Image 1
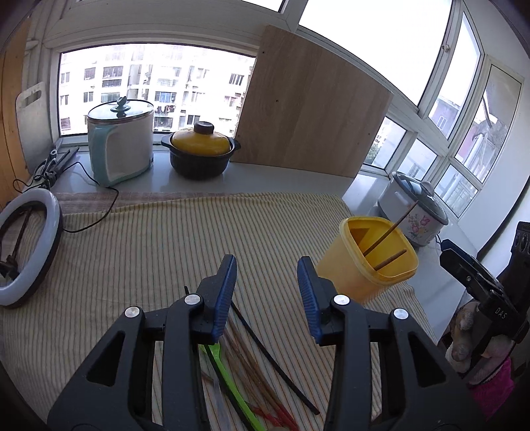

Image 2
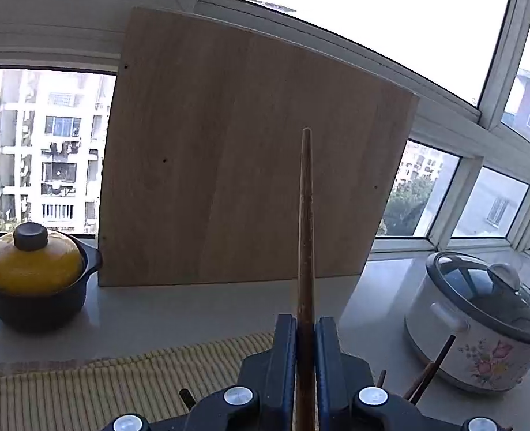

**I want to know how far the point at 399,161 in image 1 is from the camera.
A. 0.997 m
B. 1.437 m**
A. 0.997 m

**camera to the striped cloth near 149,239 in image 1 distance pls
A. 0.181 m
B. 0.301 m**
B. 0.301 m

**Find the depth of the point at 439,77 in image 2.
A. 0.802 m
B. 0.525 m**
A. 0.802 m

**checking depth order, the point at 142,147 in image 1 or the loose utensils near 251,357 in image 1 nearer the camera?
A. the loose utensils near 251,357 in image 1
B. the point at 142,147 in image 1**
A. the loose utensils near 251,357 in image 1

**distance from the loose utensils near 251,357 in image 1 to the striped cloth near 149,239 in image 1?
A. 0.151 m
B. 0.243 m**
B. 0.243 m

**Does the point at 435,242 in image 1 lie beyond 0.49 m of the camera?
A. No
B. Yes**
B. Yes

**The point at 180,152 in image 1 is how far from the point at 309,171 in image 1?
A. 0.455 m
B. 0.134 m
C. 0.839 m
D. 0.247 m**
A. 0.455 m

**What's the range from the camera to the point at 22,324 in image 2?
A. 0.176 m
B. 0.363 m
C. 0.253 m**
B. 0.363 m

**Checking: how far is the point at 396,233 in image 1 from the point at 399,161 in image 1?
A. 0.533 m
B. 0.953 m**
B. 0.953 m

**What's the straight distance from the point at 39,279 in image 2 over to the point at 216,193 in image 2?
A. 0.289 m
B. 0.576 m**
A. 0.289 m

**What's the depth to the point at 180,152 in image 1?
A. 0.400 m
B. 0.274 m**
A. 0.400 m

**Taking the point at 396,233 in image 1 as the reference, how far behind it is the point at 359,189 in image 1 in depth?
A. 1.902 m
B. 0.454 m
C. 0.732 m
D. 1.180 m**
B. 0.454 m

